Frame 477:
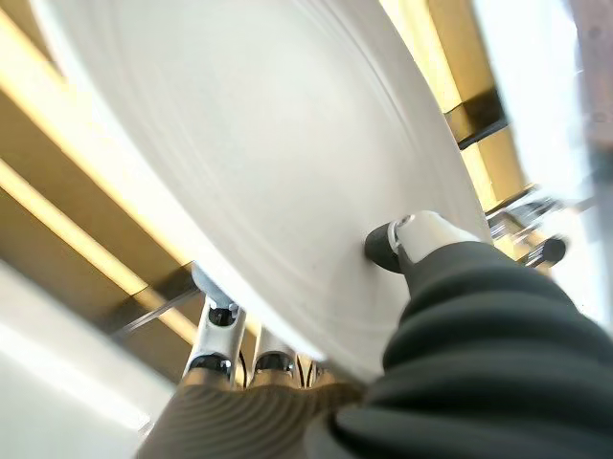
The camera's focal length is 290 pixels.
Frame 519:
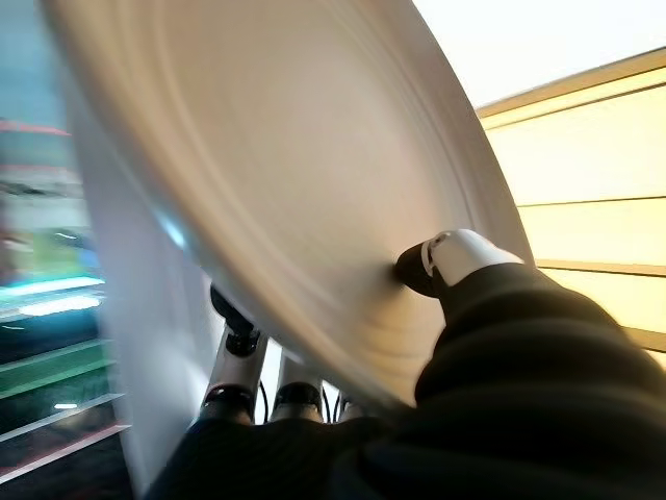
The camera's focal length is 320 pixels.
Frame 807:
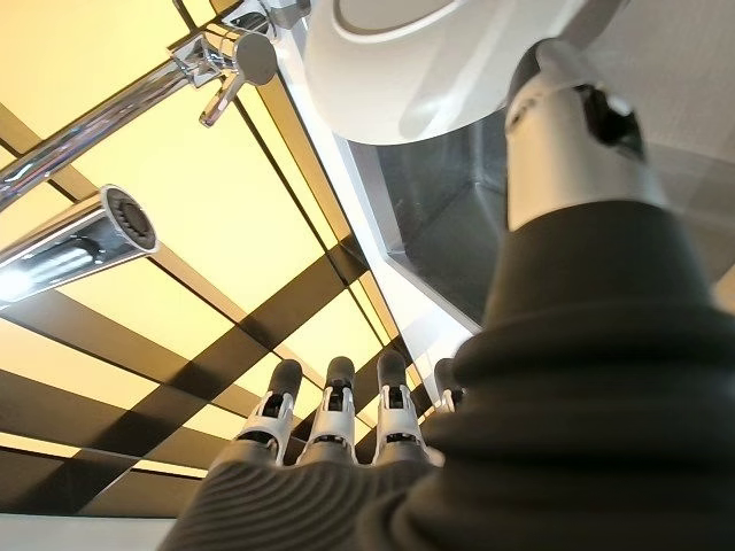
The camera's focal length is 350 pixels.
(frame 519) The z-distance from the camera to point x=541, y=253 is 0.816 m.
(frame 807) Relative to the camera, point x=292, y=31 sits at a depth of 0.331 m.
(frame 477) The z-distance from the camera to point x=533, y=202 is 0.394 m.
